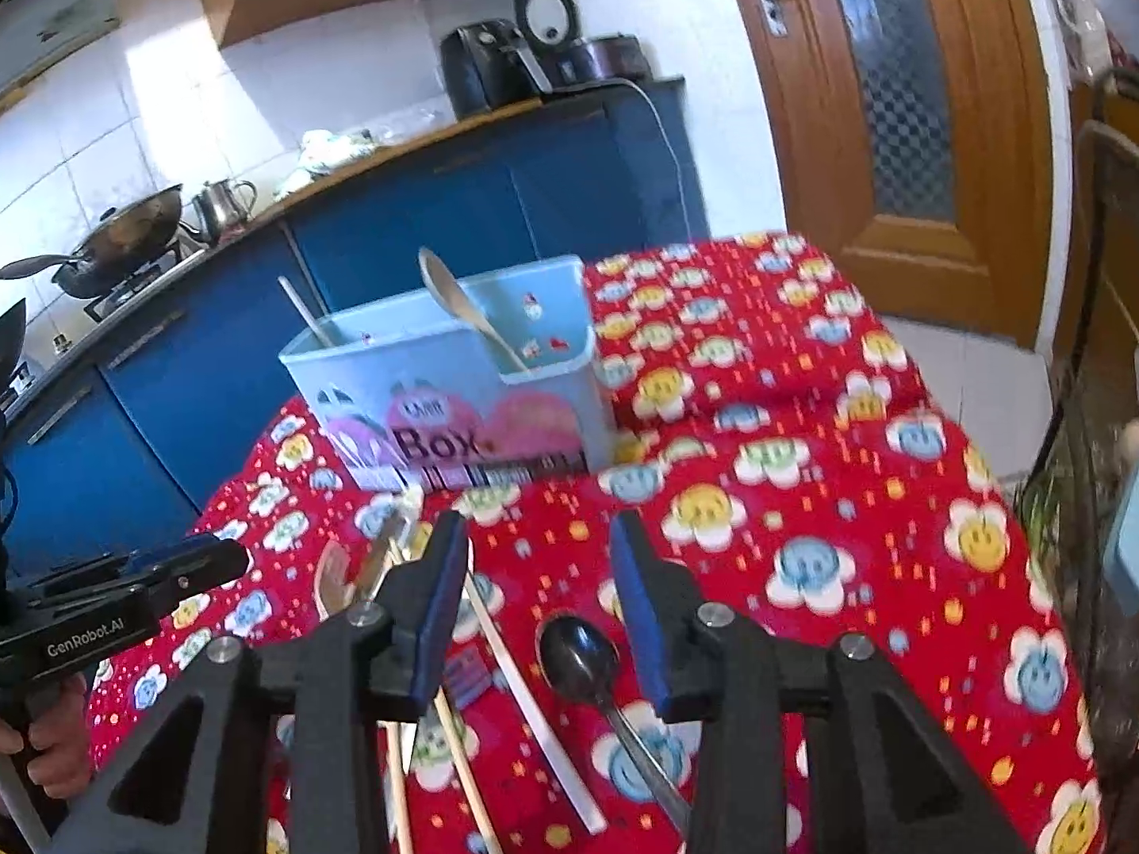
(1) How broad is the light blue utensil box near 413,396? Roughly is fine.
Solution: 0.13 m
(2) Not the pixel distance, the real one: how far is the spoon near 576,656 from the light blue utensil box near 413,396? Roughly is fine.
Solution: 0.16 m
(3) The light blue utensil box near 413,396 or the spoon near 576,656: which one is farther away from the camera?
Solution: The light blue utensil box
